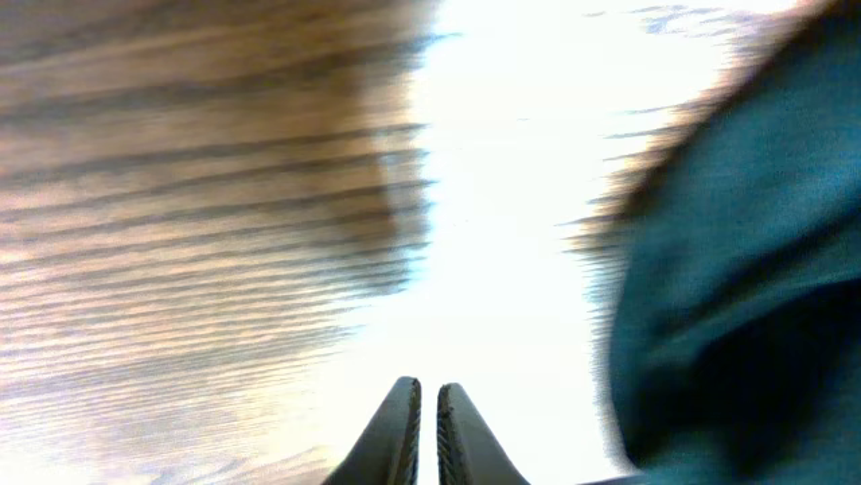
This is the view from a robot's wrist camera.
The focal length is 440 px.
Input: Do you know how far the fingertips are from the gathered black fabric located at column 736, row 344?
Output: ~9 centimeters
